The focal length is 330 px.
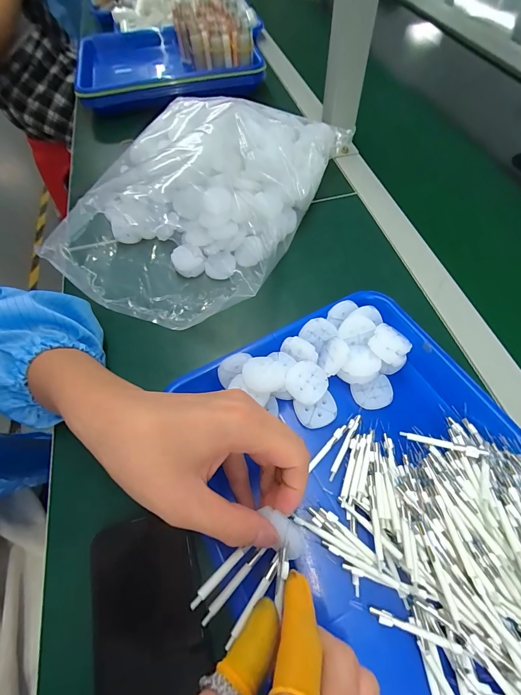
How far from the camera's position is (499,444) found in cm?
25.4

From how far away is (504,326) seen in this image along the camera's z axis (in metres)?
0.69

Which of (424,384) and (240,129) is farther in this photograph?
(240,129)

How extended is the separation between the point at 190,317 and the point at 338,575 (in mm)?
257

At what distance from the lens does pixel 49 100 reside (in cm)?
98.0

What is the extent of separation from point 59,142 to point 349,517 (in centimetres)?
128.9

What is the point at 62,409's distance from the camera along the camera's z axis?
0.704 ft

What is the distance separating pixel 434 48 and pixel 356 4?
2.44 m

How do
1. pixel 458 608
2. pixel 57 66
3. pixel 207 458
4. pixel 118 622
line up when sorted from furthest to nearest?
pixel 57 66 → pixel 118 622 → pixel 458 608 → pixel 207 458

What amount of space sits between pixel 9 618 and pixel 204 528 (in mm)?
261

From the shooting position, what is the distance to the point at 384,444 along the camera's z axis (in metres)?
0.27

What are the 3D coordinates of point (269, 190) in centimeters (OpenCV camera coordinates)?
(1.1, -18.3, 38.5)

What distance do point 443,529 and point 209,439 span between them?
0.558ft

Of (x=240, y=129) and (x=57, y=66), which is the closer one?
(x=240, y=129)

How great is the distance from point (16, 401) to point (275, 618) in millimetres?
248

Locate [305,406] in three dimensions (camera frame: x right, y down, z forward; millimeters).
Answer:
(38, 50, 279)

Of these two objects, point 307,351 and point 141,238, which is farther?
point 141,238

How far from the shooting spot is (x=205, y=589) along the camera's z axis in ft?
0.60

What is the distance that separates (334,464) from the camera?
264mm

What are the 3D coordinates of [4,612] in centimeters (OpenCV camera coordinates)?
(-22.9, 23.7, 29.7)

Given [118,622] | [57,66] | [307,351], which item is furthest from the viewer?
[57,66]

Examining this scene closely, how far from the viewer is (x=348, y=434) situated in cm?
27.3

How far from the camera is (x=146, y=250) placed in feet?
1.35
